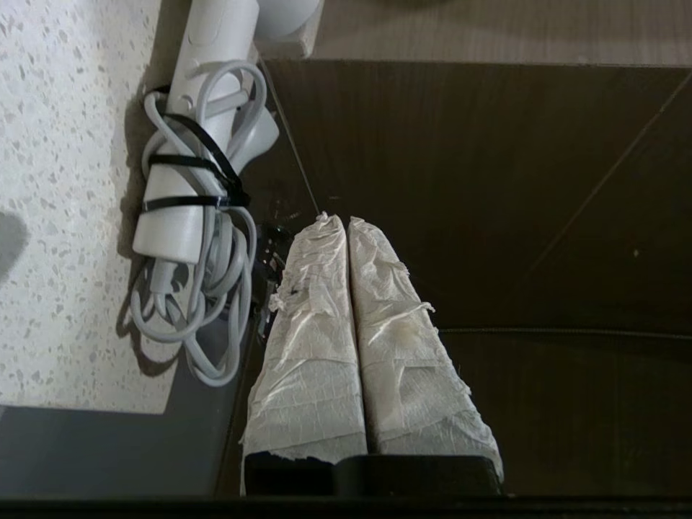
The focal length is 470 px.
Check which of point (616, 85) and point (11, 293) is farther from the camera.
(A) point (11, 293)
(B) point (616, 85)
Answer: B
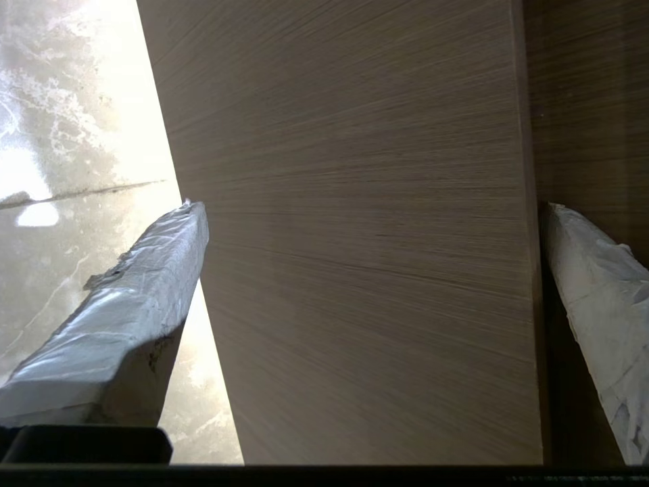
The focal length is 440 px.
Check which of point (463, 73) and point (380, 280) is farther from the camera.
(A) point (463, 73)
(B) point (380, 280)
Answer: B
